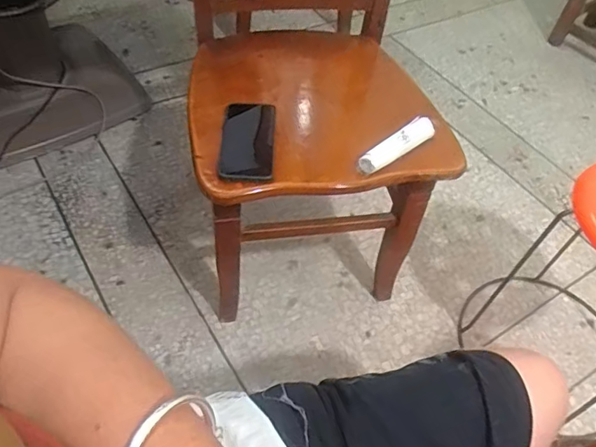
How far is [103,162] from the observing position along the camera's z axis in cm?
132.0

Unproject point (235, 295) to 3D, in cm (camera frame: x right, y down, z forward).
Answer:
(-12.6, 14.4, 102.2)

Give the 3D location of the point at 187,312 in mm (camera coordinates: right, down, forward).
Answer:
(-229, 184, 1059)

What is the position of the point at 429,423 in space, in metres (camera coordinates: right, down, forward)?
(0.122, 0.186, 0.476)

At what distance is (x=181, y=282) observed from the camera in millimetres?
1099

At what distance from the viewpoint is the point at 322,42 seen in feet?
3.165

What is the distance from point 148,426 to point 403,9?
6.182 ft

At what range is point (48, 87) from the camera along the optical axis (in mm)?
1383

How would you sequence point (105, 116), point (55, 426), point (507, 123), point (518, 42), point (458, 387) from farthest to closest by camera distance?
point (518, 42)
point (507, 123)
point (105, 116)
point (458, 387)
point (55, 426)

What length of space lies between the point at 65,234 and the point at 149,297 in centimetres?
26.6

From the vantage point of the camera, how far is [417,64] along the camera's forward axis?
1695mm

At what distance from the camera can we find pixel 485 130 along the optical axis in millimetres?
1485

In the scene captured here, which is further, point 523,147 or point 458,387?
point 523,147

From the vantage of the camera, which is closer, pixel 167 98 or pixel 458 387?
pixel 458 387

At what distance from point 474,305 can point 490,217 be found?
272mm

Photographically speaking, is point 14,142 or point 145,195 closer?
point 145,195

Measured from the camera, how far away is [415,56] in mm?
1724

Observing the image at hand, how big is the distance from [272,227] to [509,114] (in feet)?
3.321

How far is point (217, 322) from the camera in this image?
1.051 meters

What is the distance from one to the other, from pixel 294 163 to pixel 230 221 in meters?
0.146

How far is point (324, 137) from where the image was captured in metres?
0.891

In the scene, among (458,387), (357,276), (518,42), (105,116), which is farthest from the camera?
(518,42)

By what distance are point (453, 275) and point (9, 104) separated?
4.038 feet
